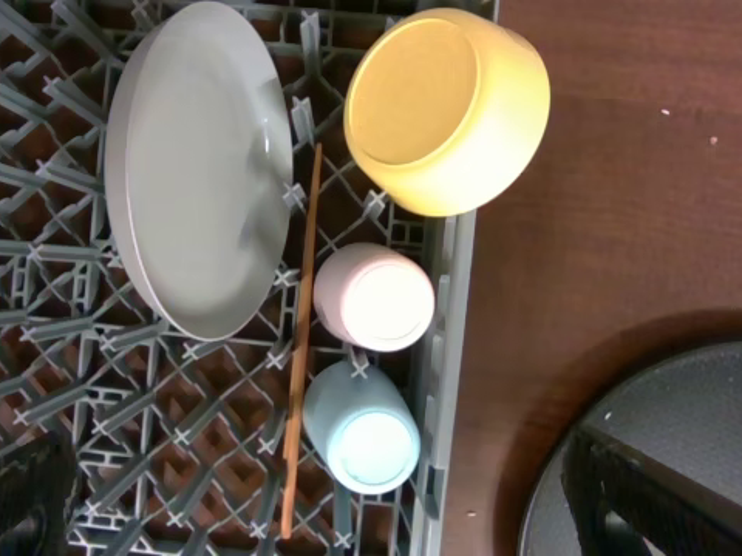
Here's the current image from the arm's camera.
To put the pink cup at the pale plate seen at x=197, y=172, which way in the frame must it move? Answer with up or down.
=> up
For reaching the yellow bowl seen at x=449, y=94, does the pink cup go up or down in the picture?
=> up
In terms of the image's left and right, which way does the pale plate seen at x=197, y=172 go to reach the yellow bowl seen at x=449, y=94?
=> right
Along the horizontal axis of the image, is the pink cup left or right of the pale plate seen at x=197, y=172?
=> right
Is the pink cup too wide for a parallel gripper with a 60mm stroke? Answer yes or no.
=> yes
